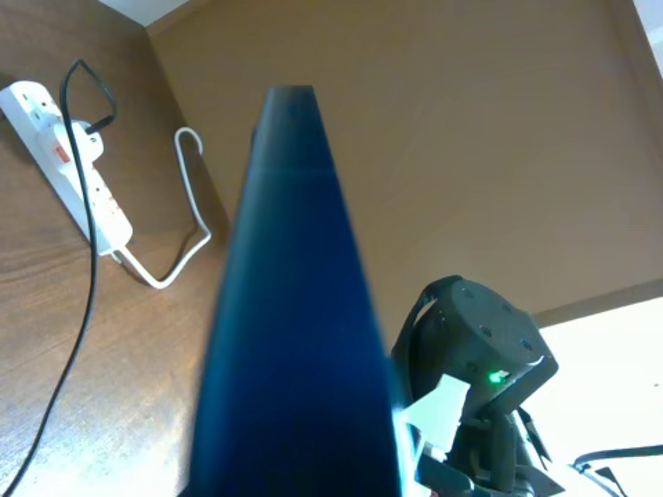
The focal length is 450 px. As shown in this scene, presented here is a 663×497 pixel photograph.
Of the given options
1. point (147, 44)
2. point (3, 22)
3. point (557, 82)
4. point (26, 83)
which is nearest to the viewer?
point (26, 83)

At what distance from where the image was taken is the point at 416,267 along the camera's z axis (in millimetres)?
898

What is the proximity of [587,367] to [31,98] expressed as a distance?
10.018 feet

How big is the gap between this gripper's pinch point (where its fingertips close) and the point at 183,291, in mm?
606

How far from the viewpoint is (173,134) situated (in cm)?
83.6

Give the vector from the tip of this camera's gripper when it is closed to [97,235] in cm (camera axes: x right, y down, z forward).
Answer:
(-26.4, -4.9, 40.6)

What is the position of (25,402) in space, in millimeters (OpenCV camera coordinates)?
(-258, 130, 354)

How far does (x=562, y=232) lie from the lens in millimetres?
852

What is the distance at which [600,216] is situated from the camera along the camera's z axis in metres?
0.839

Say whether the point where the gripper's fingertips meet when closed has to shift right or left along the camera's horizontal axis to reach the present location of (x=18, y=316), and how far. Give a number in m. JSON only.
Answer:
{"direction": "left", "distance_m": 0.272}

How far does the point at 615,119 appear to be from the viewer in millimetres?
812

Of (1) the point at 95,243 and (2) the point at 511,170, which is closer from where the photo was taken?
(1) the point at 95,243

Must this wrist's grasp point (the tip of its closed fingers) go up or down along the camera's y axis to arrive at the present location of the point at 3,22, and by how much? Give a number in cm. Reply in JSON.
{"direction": "up", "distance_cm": 30.3}

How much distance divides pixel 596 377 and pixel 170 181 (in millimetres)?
2846

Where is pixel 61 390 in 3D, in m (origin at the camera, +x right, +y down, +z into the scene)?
(-0.251, 0.132, 0.393)

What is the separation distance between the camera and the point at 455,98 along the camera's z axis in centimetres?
83.9

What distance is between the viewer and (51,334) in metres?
0.404

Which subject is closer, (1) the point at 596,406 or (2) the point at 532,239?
(2) the point at 532,239

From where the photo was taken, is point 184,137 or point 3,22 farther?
point 184,137

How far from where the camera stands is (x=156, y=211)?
67.5 centimetres

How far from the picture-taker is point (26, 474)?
33.5cm

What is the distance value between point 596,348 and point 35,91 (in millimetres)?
3019

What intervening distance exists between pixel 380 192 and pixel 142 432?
0.596 metres

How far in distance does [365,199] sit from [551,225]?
1.121 feet

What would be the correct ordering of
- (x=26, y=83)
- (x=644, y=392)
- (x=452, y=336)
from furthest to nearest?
(x=644, y=392)
(x=26, y=83)
(x=452, y=336)

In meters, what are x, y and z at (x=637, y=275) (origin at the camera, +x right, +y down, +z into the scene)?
(0.547, 0.049, 0.851)

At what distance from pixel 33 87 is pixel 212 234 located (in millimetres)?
400
